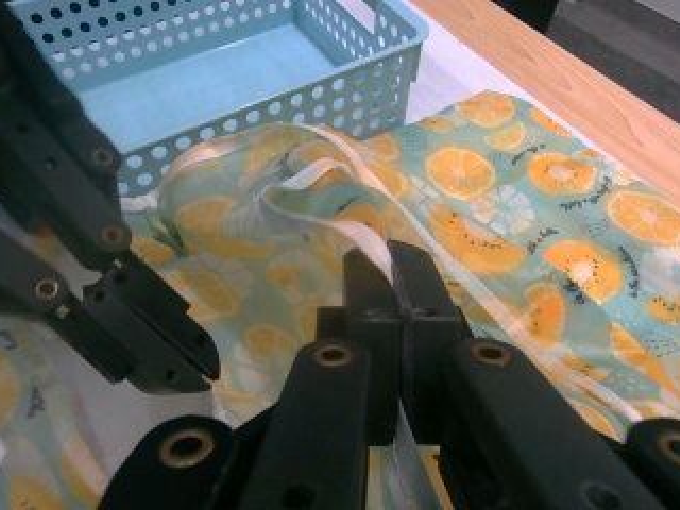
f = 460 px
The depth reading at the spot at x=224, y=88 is 409 mm.
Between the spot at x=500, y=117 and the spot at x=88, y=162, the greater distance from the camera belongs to the spot at x=500, y=117.
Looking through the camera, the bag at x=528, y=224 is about 288 mm away.
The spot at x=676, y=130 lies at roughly 380 mm from the camera.
